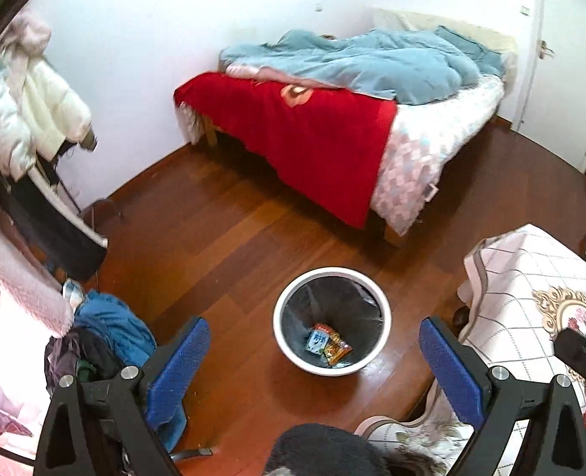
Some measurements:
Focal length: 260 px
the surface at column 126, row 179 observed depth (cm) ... 141.0
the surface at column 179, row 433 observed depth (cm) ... 51.0
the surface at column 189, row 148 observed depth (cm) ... 164.5
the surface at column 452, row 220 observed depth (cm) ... 100.4
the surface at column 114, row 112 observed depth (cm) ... 111.7
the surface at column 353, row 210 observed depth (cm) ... 88.5
